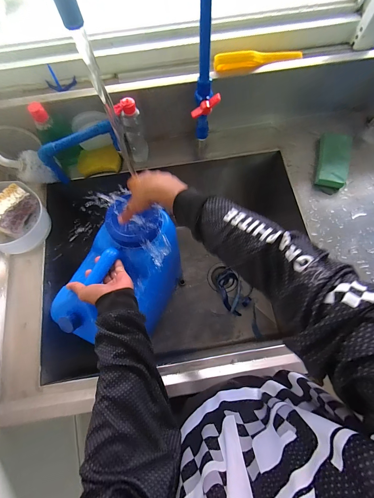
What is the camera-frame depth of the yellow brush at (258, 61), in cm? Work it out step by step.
Edge pixels: (213, 64), (302, 54)
Real size across the line of sight: about 19.3 cm
Apparent size = sqrt((302 - 213)^2 + (64 - 54)^2) = 90 px
Focal length: about 250 px
Depth = focal length * real size / apparent size = 250 * 19.3 / 90 = 53.6 cm
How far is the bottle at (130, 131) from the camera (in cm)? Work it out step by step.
Edge pixels: (122, 98), (145, 162)
Real size across the line of sight: about 15.7 cm
Apparent size = sqrt((145 - 122)^2 + (162 - 98)^2) = 68 px
Depth = focal length * real size / apparent size = 250 * 15.7 / 68 = 57.7 cm
